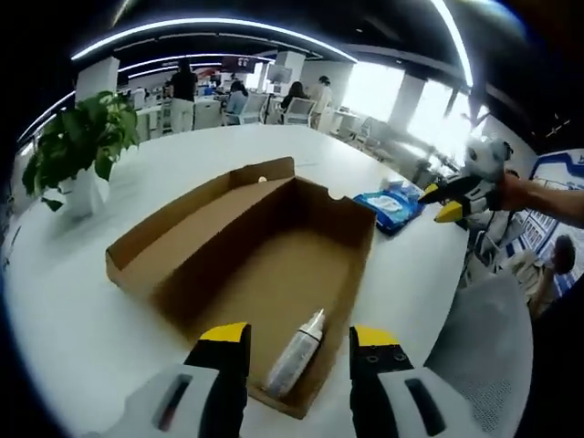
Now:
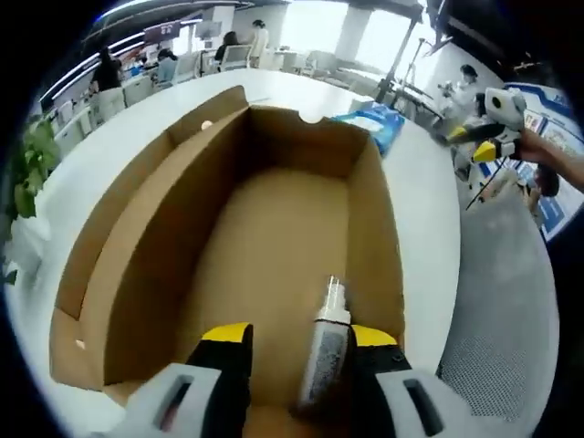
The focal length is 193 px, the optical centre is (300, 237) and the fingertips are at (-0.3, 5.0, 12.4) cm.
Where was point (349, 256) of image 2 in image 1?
[336, 302]
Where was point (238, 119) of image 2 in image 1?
[285, 184]
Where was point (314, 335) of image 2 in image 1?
[293, 340]
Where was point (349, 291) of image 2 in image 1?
[329, 322]
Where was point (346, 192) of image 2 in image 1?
[351, 256]
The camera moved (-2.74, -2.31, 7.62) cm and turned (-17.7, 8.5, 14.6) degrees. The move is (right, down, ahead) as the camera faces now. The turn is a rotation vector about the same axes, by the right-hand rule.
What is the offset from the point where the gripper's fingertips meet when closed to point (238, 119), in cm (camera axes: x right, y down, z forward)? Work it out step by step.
Match in image 1: (285, 184)
Lens distortion: too large to triangulate
Estimated depth ~ 17.5 cm
Right of the camera ~ -6.8 cm
Down from the camera ~ -13.0 cm
Offset = (right, down, depth) - fingertips = (-6.8, -13.0, 17.5) - (-0.3, 5.0, 12.4) = (-6.5, -18.0, 5.1) cm
Would closing now pinch that exact spot? no
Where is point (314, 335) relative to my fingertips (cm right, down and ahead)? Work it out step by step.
Match in image 1: (293, 340)
Lens distortion: too large to triangulate
Estimated depth ~ 13.4 cm
Right of the camera ~ 1.1 cm
Down from the camera ~ 7.5 cm
Offset = (right, down, depth) - fingertips = (1.1, 7.5, 13.4) - (-0.3, 5.0, 12.4) = (1.4, 2.5, 1.0) cm
Would closing now pinch that exact spot? no
